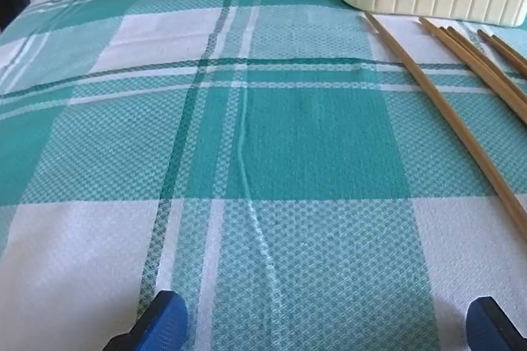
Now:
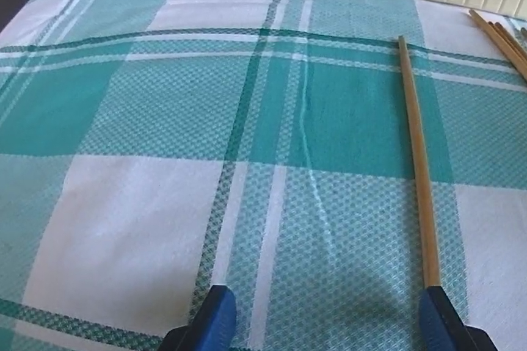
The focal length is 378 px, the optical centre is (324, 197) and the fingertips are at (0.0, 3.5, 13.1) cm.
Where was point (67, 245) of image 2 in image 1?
[12, 295]
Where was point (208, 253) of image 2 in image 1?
[145, 298]
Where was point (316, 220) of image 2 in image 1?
[258, 255]
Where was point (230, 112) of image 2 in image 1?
[166, 147]
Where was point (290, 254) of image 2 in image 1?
[230, 294]
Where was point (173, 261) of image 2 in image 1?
[112, 308]
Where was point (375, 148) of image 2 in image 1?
[320, 169]
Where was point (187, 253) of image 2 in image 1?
[124, 299]
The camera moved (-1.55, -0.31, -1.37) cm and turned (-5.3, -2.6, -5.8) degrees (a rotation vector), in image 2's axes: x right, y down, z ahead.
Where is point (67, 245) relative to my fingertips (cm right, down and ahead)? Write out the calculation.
Same point in image 1: (12, 295)
Lens distortion: too large to triangulate
Estimated depth ≈ 12.8 cm
Right of the camera ≈ -10.6 cm
Down from the camera ≈ 2.0 cm
From the fingertips = (right, down, depth) - fingertips = (-10.6, 2.0, 12.8) - (0.0, 3.5, 13.1) = (-10.6, -1.5, -0.3) cm
Between the fingers? no
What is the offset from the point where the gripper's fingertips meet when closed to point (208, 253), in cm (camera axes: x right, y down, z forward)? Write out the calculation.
Same point in image 1: (145, 298)
Lens distortion: too large to triangulate
Estimated depth ≈ 13.3 cm
Right of the camera ≈ -4.3 cm
Down from the camera ≈ 2.0 cm
From the fingertips = (right, down, depth) - fingertips = (-4.3, 2.0, 13.3) - (0.0, 3.5, 13.1) = (-4.3, -1.5, 0.2) cm
Between the fingers? maybe
